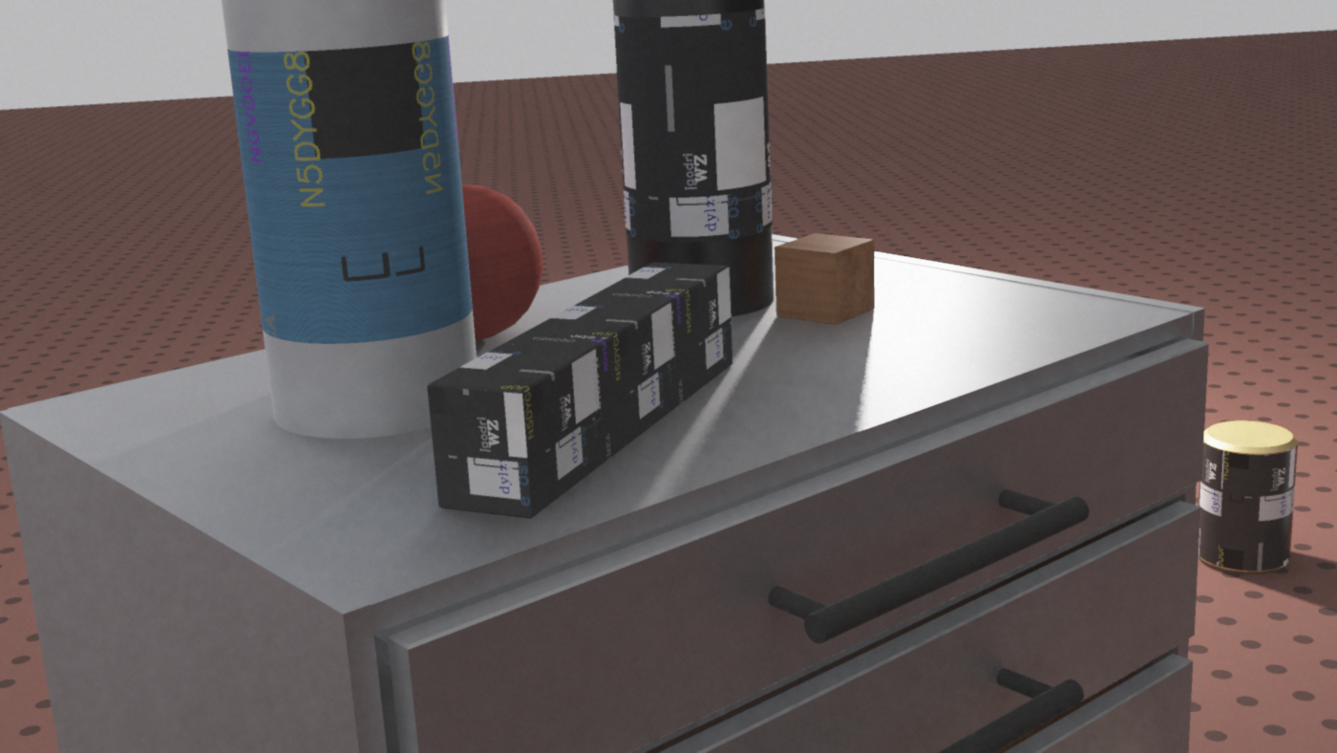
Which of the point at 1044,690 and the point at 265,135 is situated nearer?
the point at 265,135

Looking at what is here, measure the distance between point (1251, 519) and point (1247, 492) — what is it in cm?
2.3

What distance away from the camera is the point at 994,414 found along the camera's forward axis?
0.67 meters

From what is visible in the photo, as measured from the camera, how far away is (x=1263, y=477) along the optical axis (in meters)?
1.26

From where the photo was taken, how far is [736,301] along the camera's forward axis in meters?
0.80

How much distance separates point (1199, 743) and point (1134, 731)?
0.976 ft

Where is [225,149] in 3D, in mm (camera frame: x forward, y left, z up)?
(4092, 1142, 585)

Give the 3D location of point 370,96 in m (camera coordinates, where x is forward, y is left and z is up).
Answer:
(0.609, 0.115, 0.107)

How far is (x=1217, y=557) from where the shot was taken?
1300mm

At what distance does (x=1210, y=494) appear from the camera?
1.29 meters

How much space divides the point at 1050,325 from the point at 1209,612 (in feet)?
1.87

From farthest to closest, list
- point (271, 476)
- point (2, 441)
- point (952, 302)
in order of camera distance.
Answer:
1. point (2, 441)
2. point (952, 302)
3. point (271, 476)

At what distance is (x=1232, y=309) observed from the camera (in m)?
2.09

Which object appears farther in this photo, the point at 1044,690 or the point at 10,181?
the point at 10,181

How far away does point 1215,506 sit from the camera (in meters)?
1.29

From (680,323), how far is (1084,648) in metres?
0.25

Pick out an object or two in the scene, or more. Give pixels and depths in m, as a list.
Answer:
- can (1247, 497): 1.272 m
- box (577, 388): 0.574 m

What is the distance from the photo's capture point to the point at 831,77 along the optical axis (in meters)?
5.01
